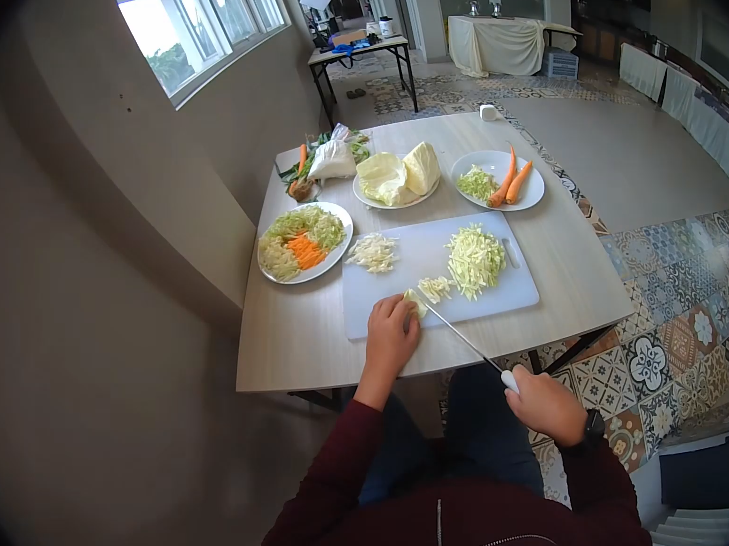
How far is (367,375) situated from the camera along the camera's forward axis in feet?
1.39

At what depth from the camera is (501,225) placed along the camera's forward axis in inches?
21.38

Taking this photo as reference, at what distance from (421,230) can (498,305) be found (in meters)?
0.22

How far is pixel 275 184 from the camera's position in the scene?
81.9 cm

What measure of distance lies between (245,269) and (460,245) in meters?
0.48

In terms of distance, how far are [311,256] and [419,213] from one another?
256mm

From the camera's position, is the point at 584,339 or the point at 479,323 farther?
the point at 584,339

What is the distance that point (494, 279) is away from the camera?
1.557 ft

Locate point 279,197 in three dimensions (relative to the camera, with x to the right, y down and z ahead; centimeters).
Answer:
(-23.9, -21.3, 77.3)

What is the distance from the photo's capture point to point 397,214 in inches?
25.20

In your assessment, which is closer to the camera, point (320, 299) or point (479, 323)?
point (479, 323)

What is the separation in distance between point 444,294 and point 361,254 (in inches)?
7.02

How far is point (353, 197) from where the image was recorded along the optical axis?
697mm

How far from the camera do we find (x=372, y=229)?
629 millimetres

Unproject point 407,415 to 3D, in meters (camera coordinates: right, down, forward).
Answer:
(0.099, 0.326, 0.602)

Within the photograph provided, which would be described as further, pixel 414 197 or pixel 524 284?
pixel 414 197

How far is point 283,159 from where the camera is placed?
35.67 inches

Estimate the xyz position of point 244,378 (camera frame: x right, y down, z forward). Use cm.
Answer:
(-23.5, 20.4, 50.3)

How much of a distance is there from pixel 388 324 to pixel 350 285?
0.14 metres

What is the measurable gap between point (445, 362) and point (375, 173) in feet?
1.52

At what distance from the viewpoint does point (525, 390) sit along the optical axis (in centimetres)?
29.7
